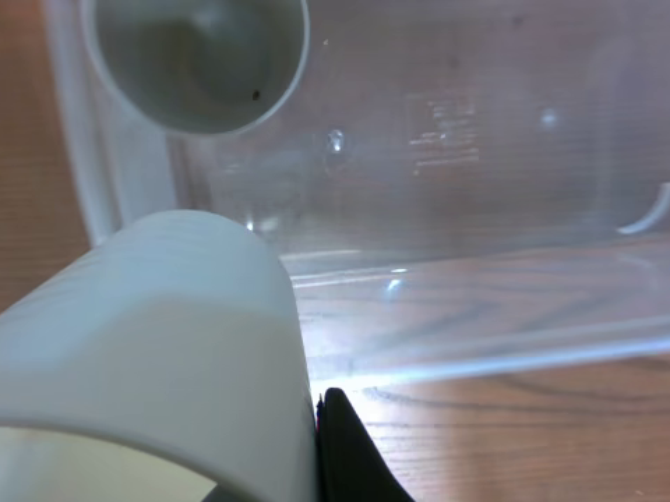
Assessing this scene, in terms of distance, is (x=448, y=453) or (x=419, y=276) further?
(x=448, y=453)

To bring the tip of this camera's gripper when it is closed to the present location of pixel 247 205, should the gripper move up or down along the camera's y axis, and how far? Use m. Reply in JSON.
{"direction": "up", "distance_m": 0.060}

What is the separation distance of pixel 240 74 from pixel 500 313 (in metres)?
0.212

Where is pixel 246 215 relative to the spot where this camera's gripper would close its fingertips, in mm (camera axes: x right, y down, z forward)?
(-45, -54, 166)

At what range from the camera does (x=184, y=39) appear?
232mm

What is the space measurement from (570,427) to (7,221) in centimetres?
38.8

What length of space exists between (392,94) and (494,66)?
0.057 m

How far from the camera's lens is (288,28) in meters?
0.235

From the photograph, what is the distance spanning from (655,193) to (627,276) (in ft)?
0.177

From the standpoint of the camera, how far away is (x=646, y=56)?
0.849 feet

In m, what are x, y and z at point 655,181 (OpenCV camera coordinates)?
(0.190, -0.041, 0.280)

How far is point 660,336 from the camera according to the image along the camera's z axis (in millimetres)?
314

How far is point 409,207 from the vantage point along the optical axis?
0.269 metres

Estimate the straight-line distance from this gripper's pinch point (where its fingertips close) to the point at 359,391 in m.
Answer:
0.216

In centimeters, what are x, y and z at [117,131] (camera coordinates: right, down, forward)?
(-12.0, -6.6, 24.2)

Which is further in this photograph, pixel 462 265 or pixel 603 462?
pixel 603 462

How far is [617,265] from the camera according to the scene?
0.966 feet

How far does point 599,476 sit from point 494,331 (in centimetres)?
15.1

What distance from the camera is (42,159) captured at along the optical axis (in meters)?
0.241

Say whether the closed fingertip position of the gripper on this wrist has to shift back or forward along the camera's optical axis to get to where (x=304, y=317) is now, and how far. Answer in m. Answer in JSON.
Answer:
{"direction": "forward", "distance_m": 0.188}

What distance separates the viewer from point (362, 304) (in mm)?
284

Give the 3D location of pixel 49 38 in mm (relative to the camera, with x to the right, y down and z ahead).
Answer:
(-149, -111, 226)

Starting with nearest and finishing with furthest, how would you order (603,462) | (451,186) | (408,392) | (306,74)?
(306,74)
(451,186)
(408,392)
(603,462)

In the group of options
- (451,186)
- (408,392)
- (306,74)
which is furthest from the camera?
(408,392)

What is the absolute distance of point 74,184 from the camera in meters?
0.247

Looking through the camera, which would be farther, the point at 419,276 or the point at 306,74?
the point at 419,276

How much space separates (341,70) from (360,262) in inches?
4.31
